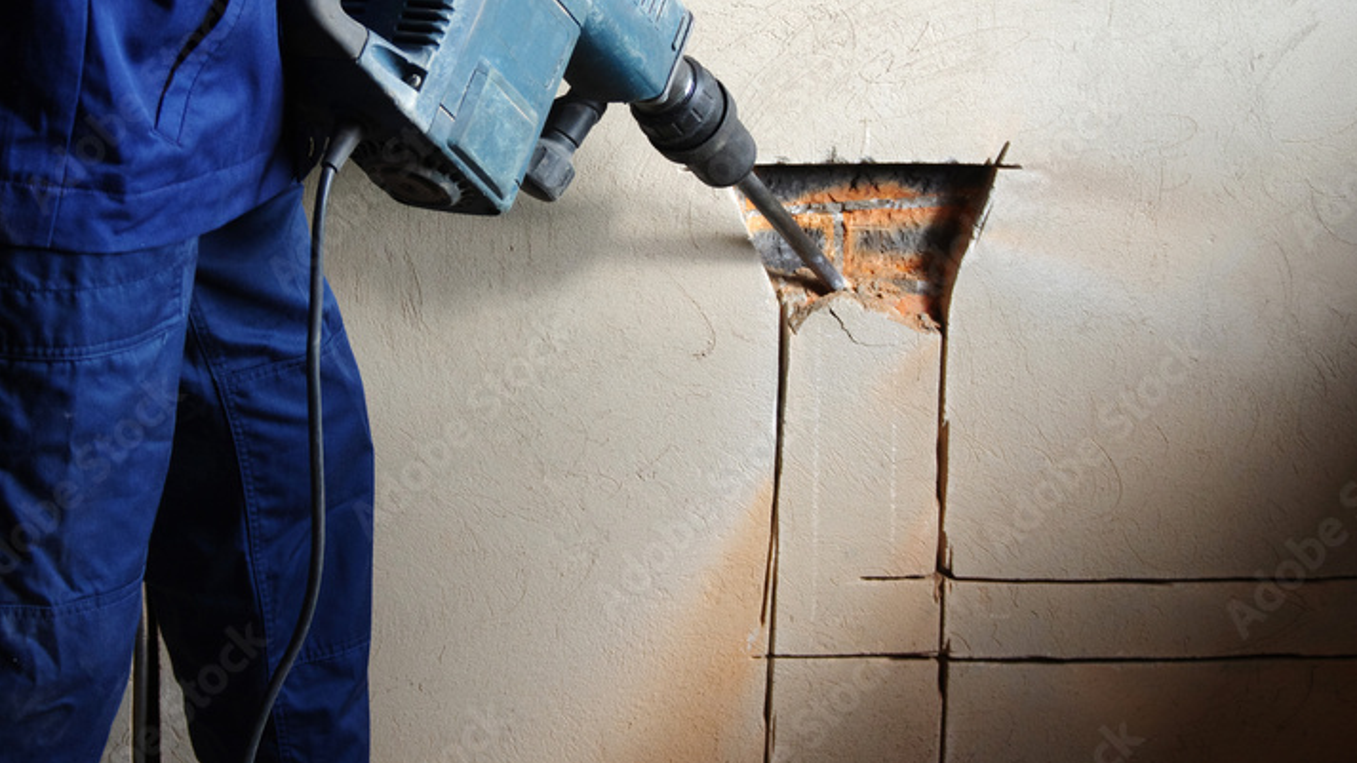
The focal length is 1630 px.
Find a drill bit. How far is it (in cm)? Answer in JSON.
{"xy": [792, 233], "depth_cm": 190.8}
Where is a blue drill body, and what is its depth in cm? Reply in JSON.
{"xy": [474, 16], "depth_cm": 151.9}
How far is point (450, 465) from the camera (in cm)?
199.0
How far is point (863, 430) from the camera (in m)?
2.024
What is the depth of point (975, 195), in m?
2.015
